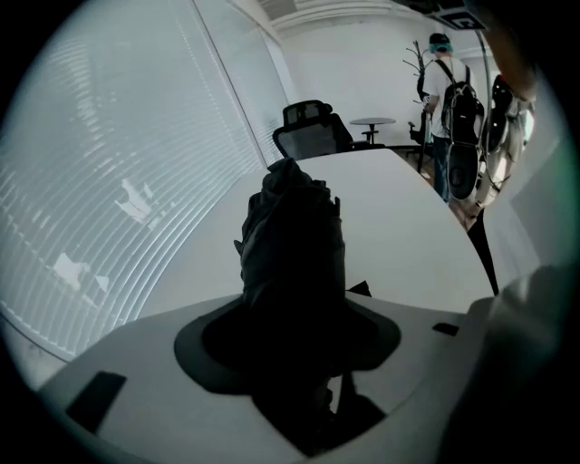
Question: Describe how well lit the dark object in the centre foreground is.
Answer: very dark, almost a silhouette

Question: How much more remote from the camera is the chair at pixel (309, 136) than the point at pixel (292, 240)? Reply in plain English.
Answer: It's 0.886 m deeper.

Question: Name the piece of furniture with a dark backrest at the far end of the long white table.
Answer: an office chair

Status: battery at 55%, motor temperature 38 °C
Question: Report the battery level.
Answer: 55%

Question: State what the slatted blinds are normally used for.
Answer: They are used to control light and give privacy.

